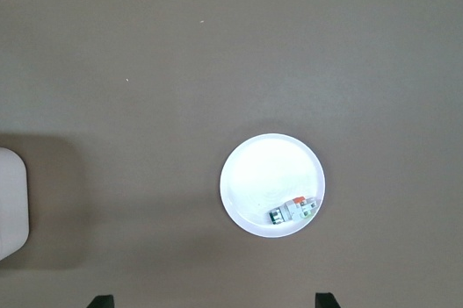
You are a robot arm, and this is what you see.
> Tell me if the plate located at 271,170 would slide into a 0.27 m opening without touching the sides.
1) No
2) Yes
2)
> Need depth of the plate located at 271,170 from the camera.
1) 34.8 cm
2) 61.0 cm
2)
